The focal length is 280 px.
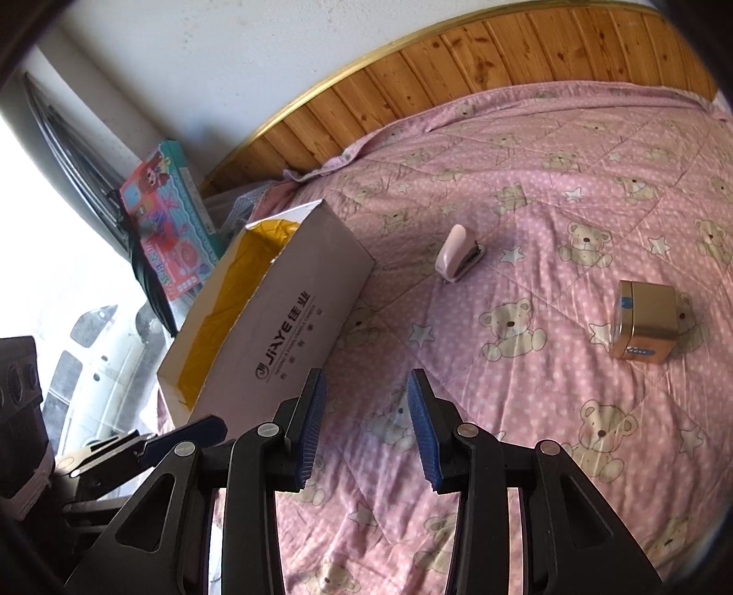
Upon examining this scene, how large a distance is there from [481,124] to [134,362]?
503.3 cm

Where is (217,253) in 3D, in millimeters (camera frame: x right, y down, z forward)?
(-444, -152, 773)

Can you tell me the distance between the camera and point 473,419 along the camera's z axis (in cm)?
20.5

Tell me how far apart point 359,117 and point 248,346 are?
0.582 metres

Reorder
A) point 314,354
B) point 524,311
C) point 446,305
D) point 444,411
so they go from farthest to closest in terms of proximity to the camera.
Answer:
point 314,354, point 446,305, point 524,311, point 444,411

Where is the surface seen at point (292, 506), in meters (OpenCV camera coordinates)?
(-0.075, 0.217, 0.238)

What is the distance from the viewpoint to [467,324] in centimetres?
25.8

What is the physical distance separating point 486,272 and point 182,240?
2.839 ft

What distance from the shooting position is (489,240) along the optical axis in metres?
0.298

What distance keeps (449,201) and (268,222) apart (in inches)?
10.74

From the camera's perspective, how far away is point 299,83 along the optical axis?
1.693 feet

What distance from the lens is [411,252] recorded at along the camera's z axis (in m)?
0.360

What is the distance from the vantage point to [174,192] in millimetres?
685

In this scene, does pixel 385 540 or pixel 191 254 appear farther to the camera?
pixel 191 254

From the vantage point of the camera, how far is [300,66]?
472 millimetres

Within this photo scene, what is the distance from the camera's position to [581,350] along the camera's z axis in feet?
0.578

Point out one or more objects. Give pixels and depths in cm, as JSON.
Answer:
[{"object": "quilt", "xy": [573, 206], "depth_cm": 24.6}]

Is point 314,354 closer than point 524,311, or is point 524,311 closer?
point 524,311
